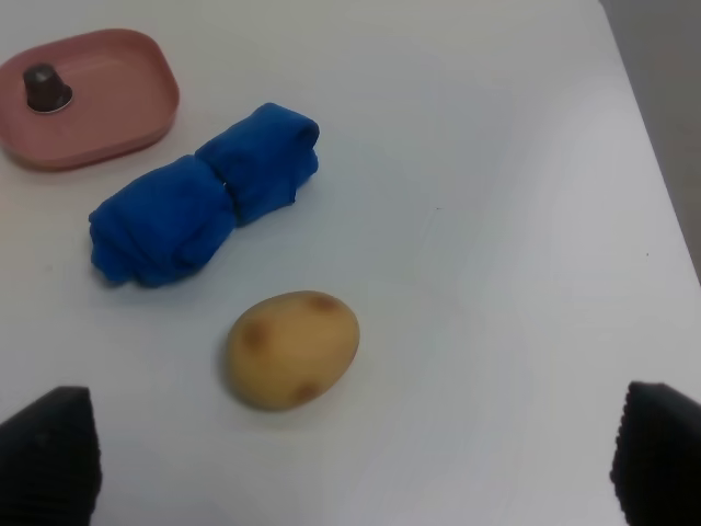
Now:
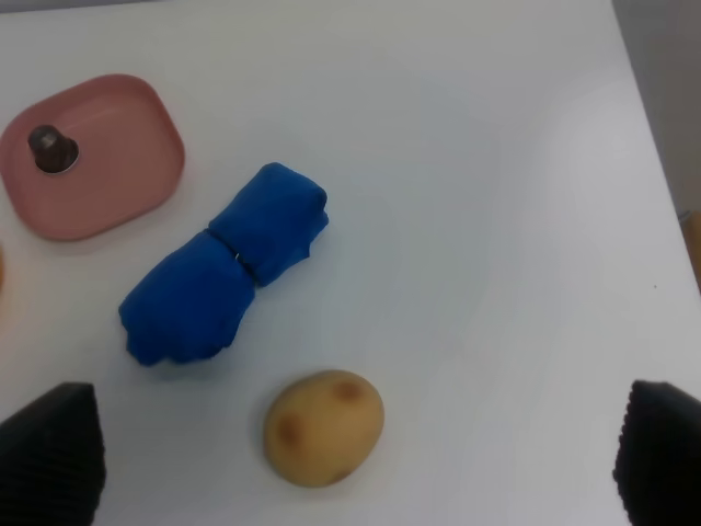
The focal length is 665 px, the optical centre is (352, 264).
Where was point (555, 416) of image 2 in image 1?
[540, 367]
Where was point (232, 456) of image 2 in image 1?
[192, 381]
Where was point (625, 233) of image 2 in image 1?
[615, 206]
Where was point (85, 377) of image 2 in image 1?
[45, 296]
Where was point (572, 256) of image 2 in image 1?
[561, 222]
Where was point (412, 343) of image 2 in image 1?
[393, 288]
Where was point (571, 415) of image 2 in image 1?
[556, 367]
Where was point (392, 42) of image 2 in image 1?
[393, 29]
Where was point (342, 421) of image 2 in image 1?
[314, 329]
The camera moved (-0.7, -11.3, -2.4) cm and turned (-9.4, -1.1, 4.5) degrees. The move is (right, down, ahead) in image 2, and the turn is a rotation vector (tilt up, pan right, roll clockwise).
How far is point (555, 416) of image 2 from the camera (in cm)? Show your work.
Same point in image 1: (540, 367)
Lens distortion: small
With the camera's turn undone = (540, 367) rotated by (9.4, 1.1, -4.5) degrees = (555, 242)
Parallax in y = 242 - 416 = -174 px
Pixels from centre = 242 - 264 = -22 px
Depth = (focal length * move down - pixels from centre * move ahead) / parallax = (665 * (-11.3) - (-22) * (-2.4)) / (-174) = (-7514.5 - 52.8) / (-174) = -7567.3 / (-174) = 43.5 cm
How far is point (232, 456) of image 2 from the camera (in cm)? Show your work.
Same point in image 1: (192, 381)
Lens distortion: small
With the camera's turn undone = (192, 381) rotated by (9.4, 1.1, -4.5) degrees = (213, 282)
Parallax in y = 282 - 456 = -174 px
Pixels from centre = 282 - 264 = 18 px
Depth = (focal length * move down - pixels from centre * move ahead) / parallax = (665 * (-11.3) - 18 * (-2.4)) / (-174) = (-7514.5 - (-43.2)) / (-174) = -7471.3 / (-174) = 42.9 cm
